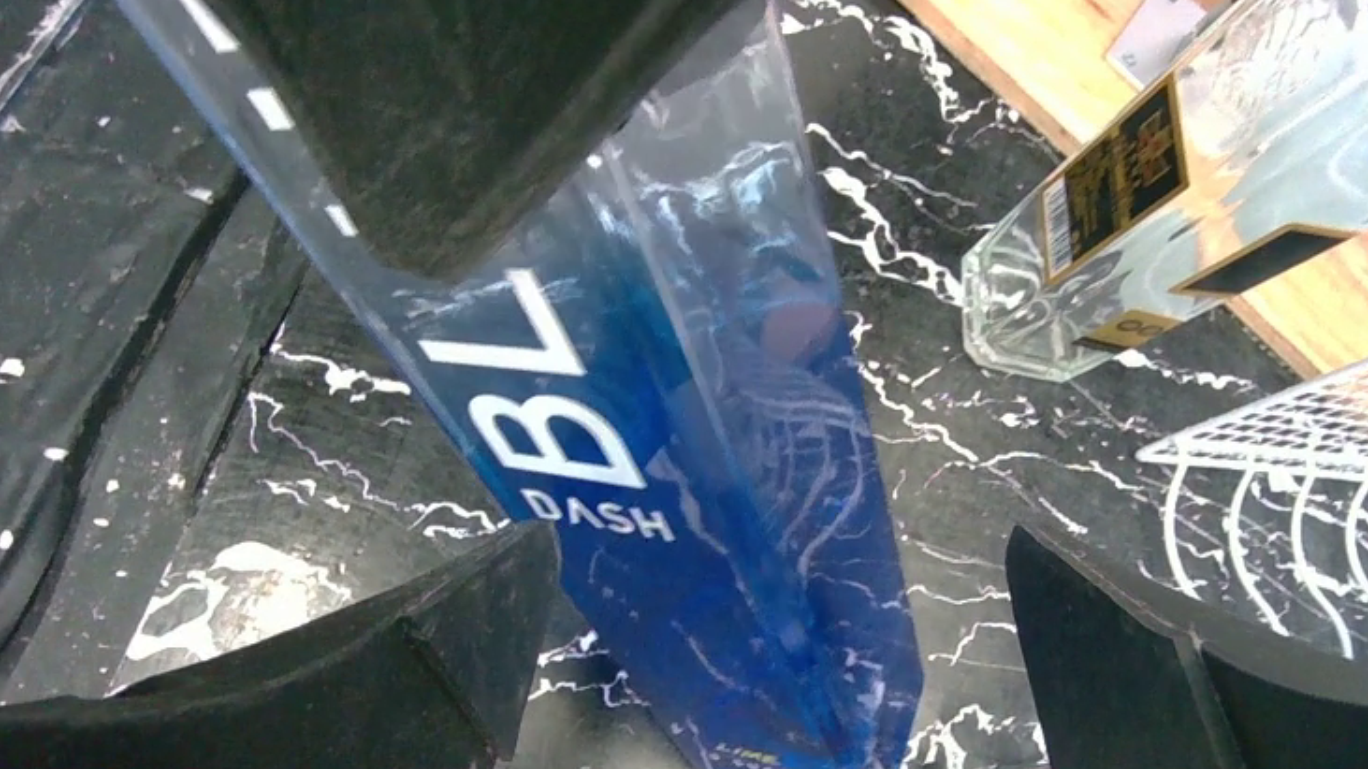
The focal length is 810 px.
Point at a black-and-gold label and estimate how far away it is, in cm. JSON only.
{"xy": [1123, 174], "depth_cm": 27.9}
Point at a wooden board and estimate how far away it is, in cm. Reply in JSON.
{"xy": [1030, 29], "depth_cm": 43.3}
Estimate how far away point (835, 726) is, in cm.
18.5
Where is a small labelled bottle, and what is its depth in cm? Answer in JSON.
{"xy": [1353, 87], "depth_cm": 21.3}
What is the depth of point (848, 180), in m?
0.37
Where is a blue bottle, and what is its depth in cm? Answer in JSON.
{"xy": [622, 356], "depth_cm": 10.8}
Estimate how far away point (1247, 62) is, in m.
0.23
